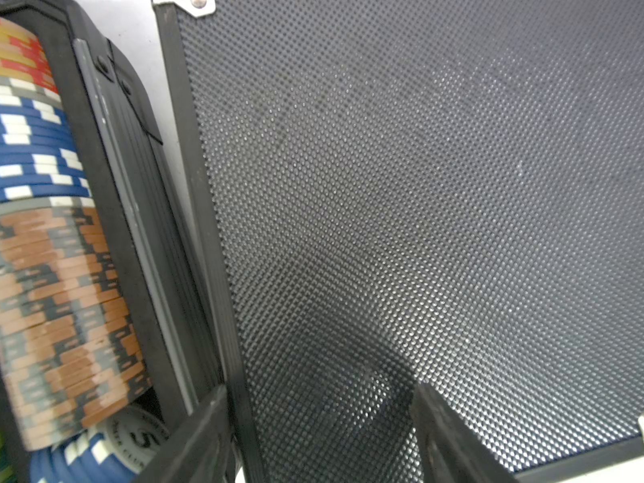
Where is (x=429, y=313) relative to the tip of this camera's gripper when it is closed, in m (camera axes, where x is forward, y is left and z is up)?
(0.002, -0.041, 0.027)

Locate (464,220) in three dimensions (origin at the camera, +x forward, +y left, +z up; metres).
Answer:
(0.102, -0.052, 0.007)

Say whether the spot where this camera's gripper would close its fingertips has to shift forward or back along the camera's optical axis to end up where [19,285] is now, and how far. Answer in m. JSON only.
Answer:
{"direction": "back", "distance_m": 0.021}

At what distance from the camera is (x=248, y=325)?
87mm

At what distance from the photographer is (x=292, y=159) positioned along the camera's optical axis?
0.094m

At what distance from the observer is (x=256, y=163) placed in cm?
9.1

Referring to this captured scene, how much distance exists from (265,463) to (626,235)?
155 millimetres

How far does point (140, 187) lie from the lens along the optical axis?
0.316 feet

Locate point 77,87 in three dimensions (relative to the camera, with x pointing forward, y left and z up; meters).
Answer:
(0.089, 0.084, 0.050)

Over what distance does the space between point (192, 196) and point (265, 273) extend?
0.034m

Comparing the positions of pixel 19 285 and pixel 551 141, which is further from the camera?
pixel 551 141

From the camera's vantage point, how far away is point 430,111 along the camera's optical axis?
10.4 centimetres

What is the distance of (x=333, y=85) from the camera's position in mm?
98

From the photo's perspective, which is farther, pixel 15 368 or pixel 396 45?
pixel 396 45

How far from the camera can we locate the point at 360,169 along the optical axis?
98 mm

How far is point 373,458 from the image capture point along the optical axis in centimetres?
9.1

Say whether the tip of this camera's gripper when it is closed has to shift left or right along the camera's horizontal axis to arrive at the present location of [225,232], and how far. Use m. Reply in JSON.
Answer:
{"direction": "left", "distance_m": 0.028}

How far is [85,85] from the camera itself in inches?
3.51

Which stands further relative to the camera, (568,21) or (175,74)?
(568,21)

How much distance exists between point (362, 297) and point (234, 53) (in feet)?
0.298

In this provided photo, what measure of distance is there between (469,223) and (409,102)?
1.87 inches

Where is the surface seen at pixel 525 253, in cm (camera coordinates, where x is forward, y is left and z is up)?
(10.4, -7.5, -0.4)

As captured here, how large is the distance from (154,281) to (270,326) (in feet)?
0.141

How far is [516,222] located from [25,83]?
17.4 centimetres

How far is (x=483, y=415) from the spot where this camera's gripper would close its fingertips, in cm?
6.0
